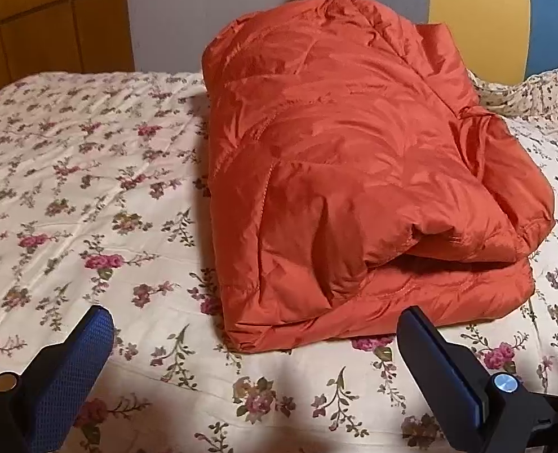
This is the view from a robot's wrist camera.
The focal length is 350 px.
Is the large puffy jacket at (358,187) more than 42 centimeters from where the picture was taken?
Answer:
nope
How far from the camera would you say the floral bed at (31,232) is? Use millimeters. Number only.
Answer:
275
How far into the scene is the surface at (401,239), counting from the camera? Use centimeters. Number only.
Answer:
16.5
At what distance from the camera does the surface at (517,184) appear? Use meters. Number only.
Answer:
0.207
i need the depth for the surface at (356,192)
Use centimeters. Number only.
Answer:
17.2
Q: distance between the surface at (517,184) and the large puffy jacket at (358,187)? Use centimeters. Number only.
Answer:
13.5
